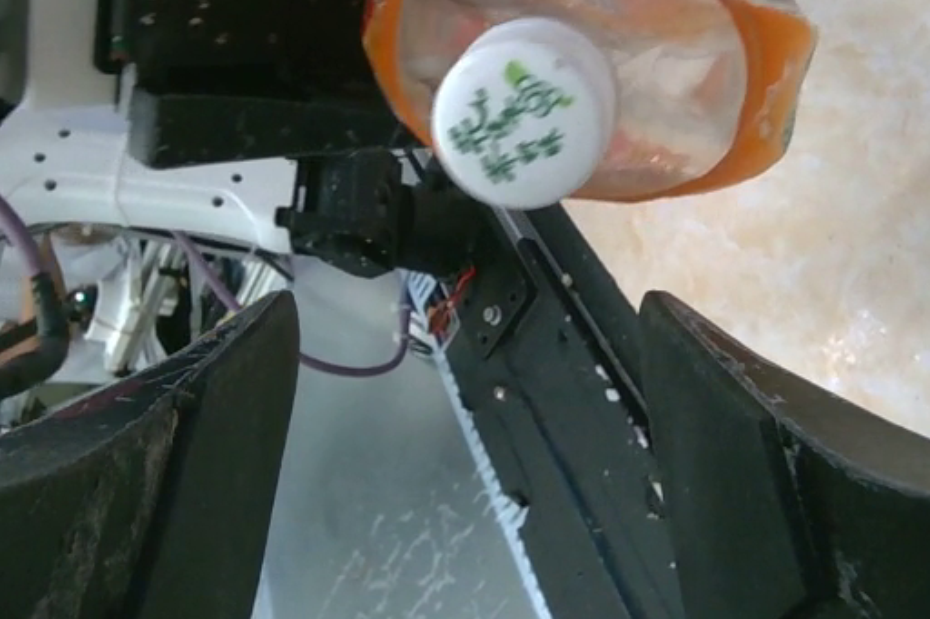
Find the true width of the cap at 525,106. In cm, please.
3.3

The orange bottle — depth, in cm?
12.8

